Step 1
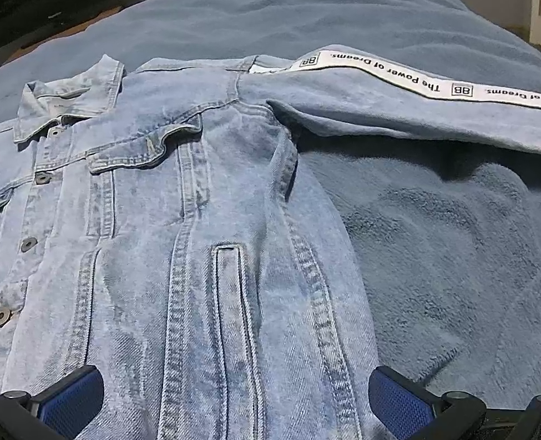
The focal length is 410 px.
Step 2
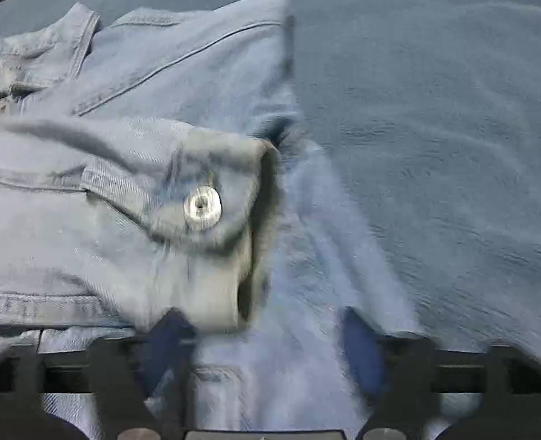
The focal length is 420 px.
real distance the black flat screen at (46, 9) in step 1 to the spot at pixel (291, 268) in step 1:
1.802 m
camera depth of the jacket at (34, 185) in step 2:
0.251 m
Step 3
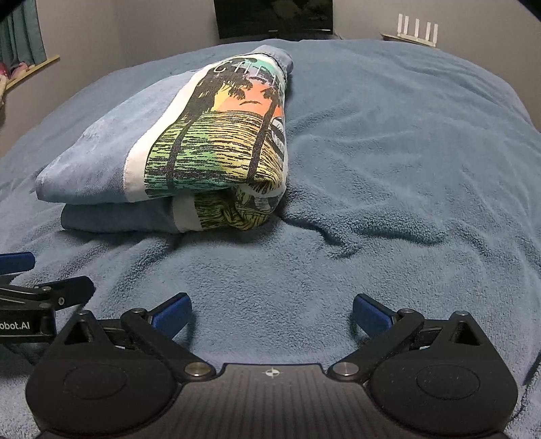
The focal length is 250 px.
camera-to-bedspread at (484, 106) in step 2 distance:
0.242 m
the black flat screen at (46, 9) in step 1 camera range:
1.437 m
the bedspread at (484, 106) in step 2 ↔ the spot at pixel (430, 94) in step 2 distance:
0.038 m
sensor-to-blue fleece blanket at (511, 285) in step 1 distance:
0.260 m
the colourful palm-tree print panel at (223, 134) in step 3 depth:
0.186 m
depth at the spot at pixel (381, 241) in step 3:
0.214 m
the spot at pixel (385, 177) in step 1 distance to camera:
0.350 m
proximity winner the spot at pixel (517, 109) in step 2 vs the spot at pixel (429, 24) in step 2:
the spot at pixel (517, 109) in step 2
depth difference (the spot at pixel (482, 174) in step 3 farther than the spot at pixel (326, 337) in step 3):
0.083 m
